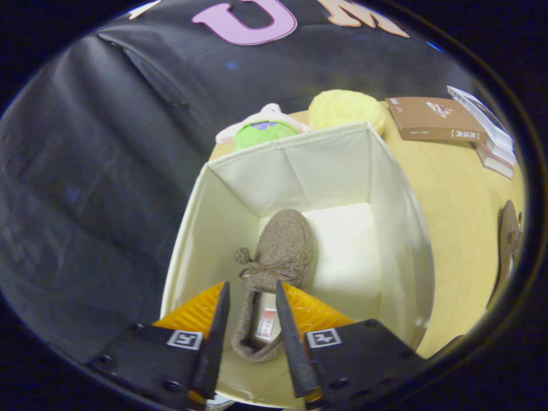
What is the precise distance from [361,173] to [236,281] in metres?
0.224

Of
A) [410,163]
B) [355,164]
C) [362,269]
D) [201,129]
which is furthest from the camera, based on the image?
[201,129]

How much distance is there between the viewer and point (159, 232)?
0.585m

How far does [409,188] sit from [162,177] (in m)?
0.706

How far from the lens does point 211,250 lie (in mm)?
197

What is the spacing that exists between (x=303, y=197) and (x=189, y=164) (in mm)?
580

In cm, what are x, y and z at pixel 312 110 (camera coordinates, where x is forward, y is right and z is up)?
(34.1, 8.5, 22.8)

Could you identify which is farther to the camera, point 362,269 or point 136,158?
point 136,158

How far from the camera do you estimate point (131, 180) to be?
0.488 m

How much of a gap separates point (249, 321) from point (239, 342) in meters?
0.037

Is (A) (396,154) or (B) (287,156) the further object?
(A) (396,154)

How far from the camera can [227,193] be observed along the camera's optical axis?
0.245 metres

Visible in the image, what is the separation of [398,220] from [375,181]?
81mm

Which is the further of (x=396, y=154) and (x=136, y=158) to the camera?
(x=136, y=158)

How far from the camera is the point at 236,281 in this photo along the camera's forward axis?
224mm

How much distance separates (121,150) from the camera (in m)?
0.441

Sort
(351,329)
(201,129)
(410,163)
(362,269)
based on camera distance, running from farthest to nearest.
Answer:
(201,129) → (410,163) → (362,269) → (351,329)

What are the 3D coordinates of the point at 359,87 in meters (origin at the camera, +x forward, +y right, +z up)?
(0.474, 0.310, 0.471)

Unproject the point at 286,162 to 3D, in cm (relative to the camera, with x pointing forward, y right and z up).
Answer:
(21.3, 1.5, 5.7)

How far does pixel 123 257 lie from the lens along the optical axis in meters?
0.446

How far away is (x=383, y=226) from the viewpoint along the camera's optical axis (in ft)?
0.629

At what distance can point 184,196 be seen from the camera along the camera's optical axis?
2.223 ft

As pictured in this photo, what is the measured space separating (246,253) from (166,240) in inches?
20.88
